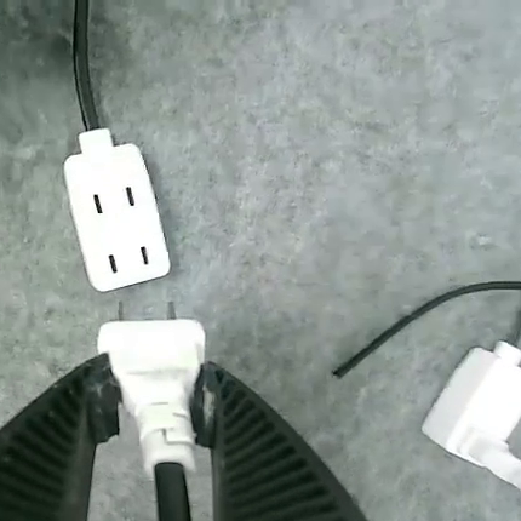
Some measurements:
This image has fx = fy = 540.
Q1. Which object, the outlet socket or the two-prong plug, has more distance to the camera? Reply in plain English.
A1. In terms of distance to the camera, between the outlet socket and the two-prong plug the larger belongs to the outlet socket.

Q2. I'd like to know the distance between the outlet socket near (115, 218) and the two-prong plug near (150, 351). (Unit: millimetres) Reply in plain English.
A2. The estimated distance from the two-prong plug to the outlet socket is 81 millimeters.

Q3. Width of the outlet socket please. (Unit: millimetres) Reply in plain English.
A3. Side to side, the width of the outlet socket is about 30 millimeters.

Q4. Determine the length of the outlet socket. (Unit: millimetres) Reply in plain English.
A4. The estimate for the length of the outlet socket is 57 millimeters.

